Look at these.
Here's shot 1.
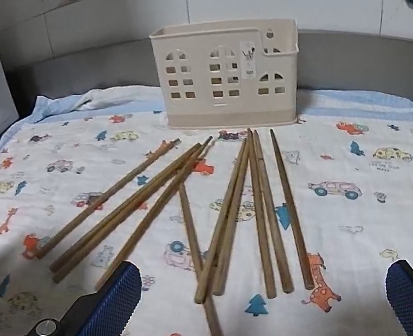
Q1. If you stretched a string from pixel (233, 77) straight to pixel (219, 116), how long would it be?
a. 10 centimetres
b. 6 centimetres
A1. b

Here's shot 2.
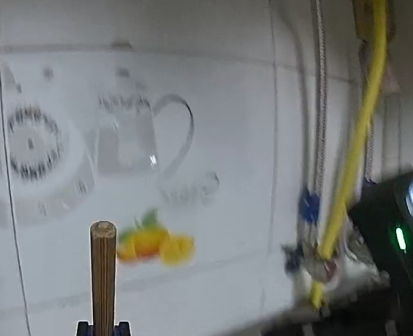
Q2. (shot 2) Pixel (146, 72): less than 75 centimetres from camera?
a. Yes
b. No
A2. a

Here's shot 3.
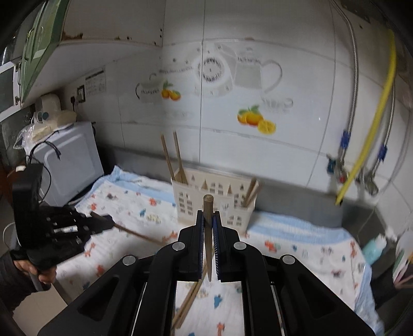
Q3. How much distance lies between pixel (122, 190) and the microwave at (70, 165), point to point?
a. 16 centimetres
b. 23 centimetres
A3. b

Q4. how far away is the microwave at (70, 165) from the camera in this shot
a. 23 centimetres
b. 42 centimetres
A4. b

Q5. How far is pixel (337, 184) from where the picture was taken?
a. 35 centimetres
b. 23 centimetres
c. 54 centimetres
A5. a

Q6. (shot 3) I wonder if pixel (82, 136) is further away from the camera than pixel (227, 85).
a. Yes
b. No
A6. a

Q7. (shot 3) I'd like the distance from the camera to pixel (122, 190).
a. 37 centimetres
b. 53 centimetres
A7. b

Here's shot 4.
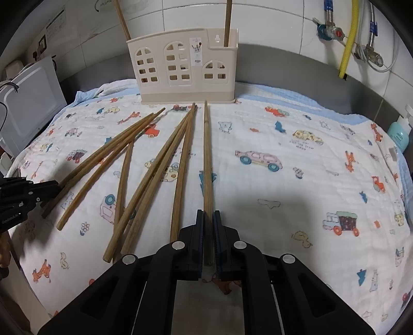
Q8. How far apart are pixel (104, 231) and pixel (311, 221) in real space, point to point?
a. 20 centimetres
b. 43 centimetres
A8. a

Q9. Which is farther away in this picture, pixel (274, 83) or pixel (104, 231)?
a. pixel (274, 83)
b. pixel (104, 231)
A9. a

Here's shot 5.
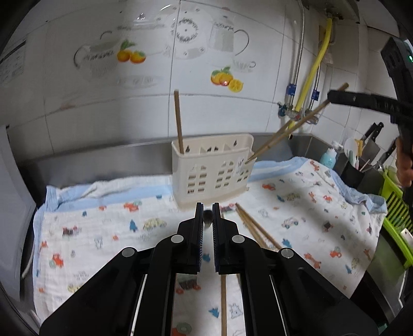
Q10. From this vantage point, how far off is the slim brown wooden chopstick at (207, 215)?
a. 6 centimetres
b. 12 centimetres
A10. b

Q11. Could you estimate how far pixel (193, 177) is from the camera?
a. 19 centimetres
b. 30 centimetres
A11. b

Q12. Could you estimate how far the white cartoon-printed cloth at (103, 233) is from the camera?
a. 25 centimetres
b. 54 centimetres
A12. a

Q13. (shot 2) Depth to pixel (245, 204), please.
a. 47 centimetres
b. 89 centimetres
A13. a

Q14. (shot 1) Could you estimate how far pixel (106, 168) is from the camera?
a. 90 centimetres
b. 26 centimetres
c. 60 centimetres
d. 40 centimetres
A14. d

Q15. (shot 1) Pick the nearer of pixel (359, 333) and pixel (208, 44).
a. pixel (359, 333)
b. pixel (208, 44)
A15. a

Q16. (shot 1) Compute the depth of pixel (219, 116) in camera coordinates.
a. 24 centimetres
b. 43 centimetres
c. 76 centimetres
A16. b

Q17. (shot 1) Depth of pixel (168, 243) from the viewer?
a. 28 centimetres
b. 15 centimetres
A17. a

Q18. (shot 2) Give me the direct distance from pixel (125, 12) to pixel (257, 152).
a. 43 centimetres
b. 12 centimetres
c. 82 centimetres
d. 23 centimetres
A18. d

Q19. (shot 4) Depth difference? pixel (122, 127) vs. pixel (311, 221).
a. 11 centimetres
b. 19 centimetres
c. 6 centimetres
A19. a

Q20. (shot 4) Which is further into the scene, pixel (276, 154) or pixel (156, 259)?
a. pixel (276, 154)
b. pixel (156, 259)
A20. a

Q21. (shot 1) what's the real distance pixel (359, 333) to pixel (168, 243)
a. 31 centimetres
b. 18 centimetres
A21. b

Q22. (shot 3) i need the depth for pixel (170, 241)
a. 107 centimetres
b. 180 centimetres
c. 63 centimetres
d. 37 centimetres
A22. d

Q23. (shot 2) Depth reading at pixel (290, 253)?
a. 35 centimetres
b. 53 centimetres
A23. b

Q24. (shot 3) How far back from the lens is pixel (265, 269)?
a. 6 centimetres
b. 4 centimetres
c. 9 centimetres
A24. a

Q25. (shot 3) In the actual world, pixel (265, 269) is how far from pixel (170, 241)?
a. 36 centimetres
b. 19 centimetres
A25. a

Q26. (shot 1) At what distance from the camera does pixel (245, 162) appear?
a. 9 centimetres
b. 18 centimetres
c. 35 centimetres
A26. c

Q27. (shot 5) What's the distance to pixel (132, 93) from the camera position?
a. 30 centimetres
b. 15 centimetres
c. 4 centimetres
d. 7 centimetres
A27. a

